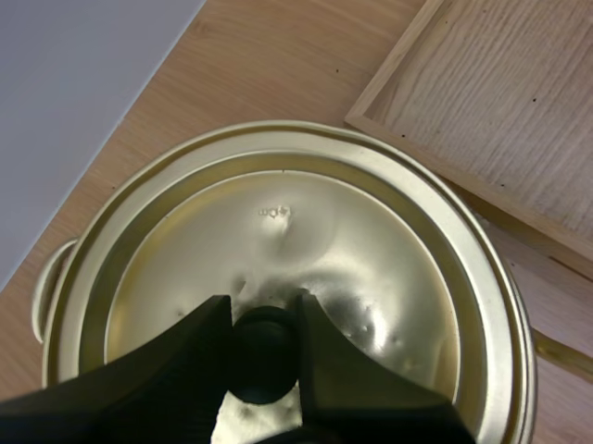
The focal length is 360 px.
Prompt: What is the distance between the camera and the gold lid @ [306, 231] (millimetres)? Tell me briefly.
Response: Estimated at 140 millimeters.

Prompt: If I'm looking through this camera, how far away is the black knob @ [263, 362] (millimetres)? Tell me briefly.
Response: Roughly 115 millimeters from the viewpoint.

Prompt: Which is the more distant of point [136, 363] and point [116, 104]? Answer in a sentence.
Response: The farther one is point [116, 104].

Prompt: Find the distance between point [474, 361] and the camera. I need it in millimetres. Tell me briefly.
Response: Maybe 125 millimeters.

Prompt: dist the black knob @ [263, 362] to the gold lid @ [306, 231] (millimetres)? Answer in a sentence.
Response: They're about 50 millimeters apart.

